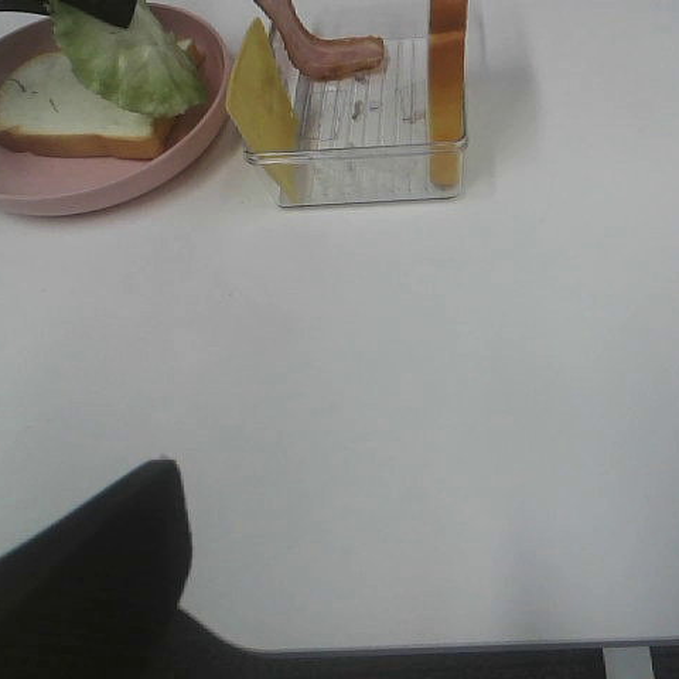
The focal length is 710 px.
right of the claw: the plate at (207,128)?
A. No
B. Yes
A.
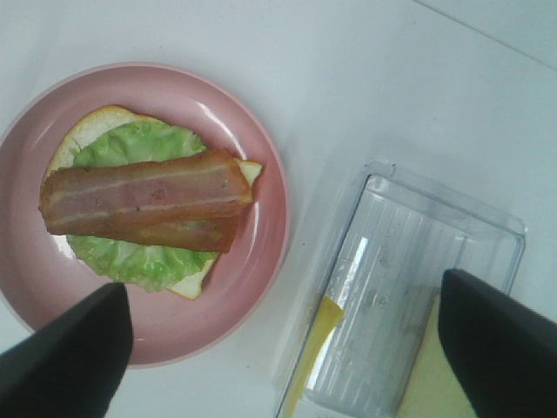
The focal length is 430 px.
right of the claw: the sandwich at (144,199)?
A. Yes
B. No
B.
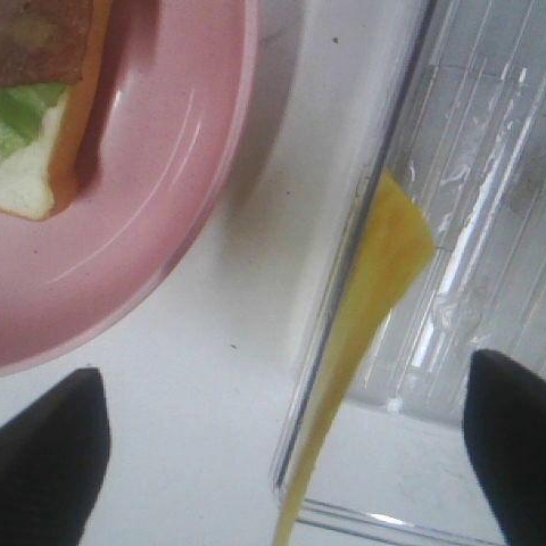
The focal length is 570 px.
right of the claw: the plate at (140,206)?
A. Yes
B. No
B.
